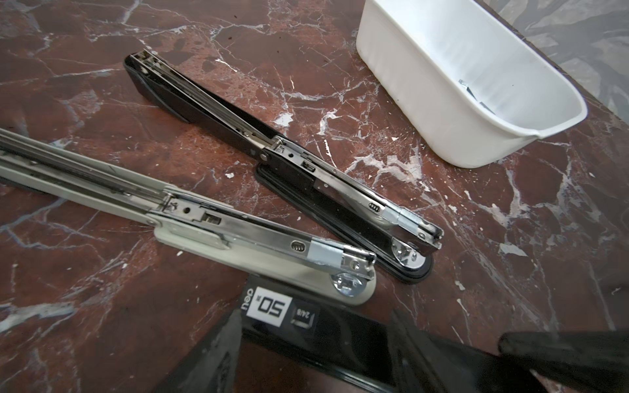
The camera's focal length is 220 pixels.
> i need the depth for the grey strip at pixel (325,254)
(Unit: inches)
about 5.4 inches
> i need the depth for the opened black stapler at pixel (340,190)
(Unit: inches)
about 6.3 inches
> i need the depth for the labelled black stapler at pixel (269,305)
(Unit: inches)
about 4.3 inches
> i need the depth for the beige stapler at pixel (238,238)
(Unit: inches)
about 5.3 inches
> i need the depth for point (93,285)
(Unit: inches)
about 5.1 inches
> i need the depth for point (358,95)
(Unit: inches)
about 10.2 inches
